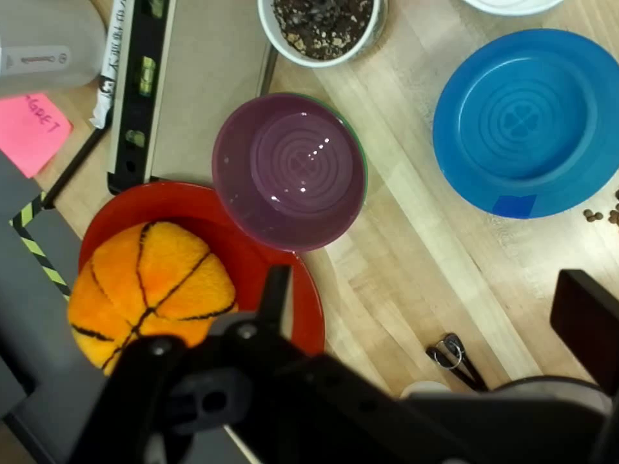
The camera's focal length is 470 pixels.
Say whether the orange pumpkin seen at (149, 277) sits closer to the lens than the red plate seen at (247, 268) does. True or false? true
